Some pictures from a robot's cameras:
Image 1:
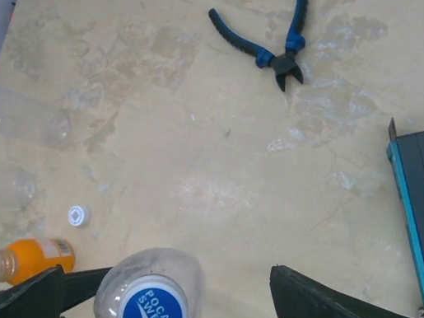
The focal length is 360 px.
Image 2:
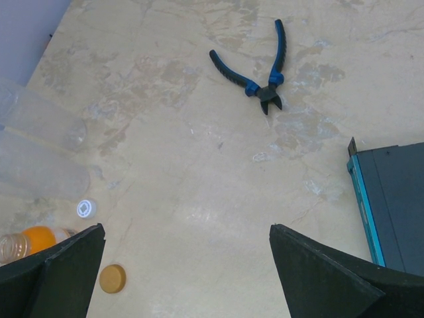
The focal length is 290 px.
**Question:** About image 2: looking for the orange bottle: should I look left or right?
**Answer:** left

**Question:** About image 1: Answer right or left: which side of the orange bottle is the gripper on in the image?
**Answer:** right

